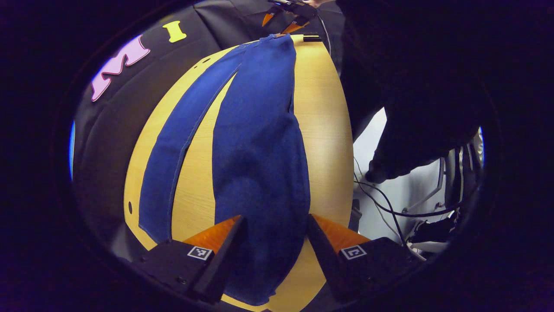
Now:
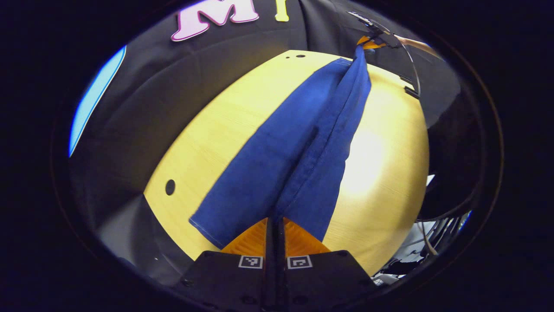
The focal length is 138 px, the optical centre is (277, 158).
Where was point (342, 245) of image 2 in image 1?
[207, 225]
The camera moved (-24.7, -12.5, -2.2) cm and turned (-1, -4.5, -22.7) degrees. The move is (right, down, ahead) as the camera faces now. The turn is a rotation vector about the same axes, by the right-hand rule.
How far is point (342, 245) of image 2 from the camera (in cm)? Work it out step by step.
Match in image 1: (207, 225)
Lens distortion: too large to triangulate
Depth ≈ 19.3 cm
